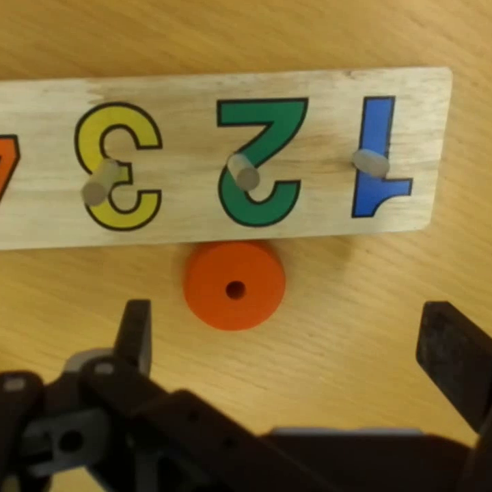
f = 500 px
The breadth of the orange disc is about 3.6cm.
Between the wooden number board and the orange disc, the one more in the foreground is the wooden number board.
